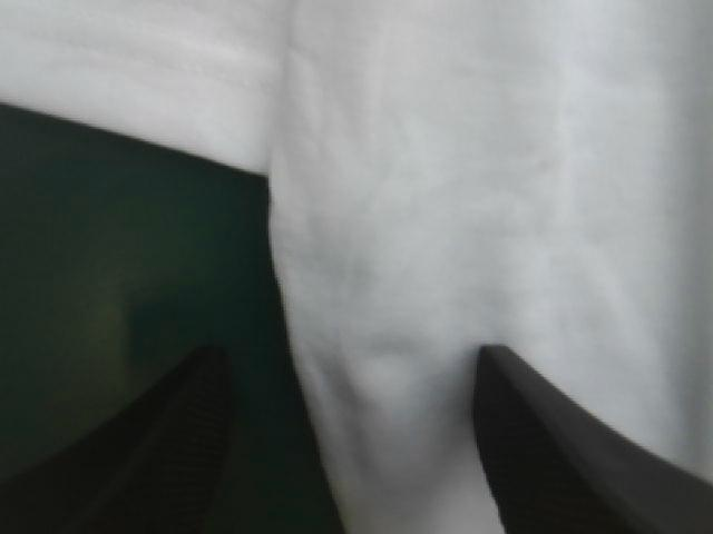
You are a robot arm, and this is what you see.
Tell me how far into the scene the spot at 603,237 sits, measured from the camera. Use metres. Use a full sentence.
=> The picture puts the spot at 603,237 at a depth of 0.118 m.
Tell me how far into the scene the spot at 534,36 sits, measured from the camera. Use metres. Use a full sentence.
=> The picture puts the spot at 534,36 at a depth of 0.111 m.
Tell me how far into the scene the spot at 432,373 sits, measured from the camera. Use metres. Use a full sentence.
=> The picture puts the spot at 432,373 at a depth of 0.120 m.
